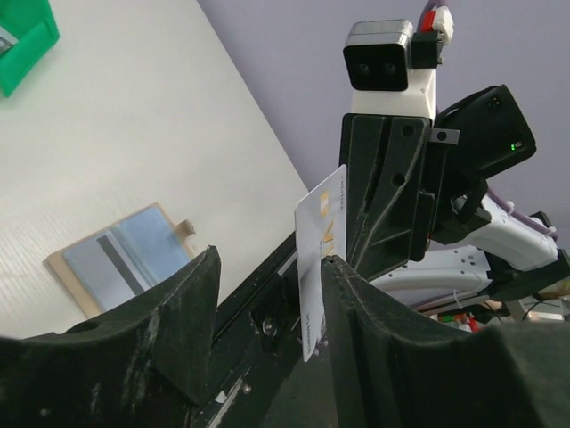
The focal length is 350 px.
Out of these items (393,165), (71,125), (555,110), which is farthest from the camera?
(555,110)

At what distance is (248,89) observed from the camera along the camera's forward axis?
828mm

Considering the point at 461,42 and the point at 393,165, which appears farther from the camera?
the point at 461,42

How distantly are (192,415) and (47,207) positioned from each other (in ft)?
1.128

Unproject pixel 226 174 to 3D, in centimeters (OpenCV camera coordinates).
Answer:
(-10.6, -7.6, 60.8)

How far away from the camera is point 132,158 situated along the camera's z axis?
466 mm

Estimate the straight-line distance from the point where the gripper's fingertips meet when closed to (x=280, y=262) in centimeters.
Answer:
48.5

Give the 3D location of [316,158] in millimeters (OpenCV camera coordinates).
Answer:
(69, -141, 824)

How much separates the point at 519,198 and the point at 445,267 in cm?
30.6

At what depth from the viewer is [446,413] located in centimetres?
4.2

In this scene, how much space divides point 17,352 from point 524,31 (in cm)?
76.1

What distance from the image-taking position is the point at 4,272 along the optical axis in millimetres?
310

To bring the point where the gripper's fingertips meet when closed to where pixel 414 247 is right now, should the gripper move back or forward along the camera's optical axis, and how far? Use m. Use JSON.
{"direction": "forward", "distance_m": 0.099}

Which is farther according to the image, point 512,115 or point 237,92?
point 237,92

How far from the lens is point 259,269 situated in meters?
0.581

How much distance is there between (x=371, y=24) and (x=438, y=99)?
511mm

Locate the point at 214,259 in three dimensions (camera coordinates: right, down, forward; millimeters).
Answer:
(-29, 16, 136)

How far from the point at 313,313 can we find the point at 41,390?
0.431 ft

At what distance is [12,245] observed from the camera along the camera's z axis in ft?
1.056

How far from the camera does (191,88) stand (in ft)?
2.043

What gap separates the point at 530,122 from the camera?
0.622 m

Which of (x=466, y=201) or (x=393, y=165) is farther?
(x=466, y=201)

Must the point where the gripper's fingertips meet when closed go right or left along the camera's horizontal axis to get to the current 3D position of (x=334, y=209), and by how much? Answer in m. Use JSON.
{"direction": "right", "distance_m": 0.029}

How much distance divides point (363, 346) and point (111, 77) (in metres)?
0.547

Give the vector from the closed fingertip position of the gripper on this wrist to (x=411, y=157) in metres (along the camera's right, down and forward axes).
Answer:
(0.085, -0.057, 0.072)

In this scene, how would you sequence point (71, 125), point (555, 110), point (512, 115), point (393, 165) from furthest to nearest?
point (555, 110) → point (71, 125) → point (512, 115) → point (393, 165)

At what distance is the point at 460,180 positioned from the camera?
0.308m
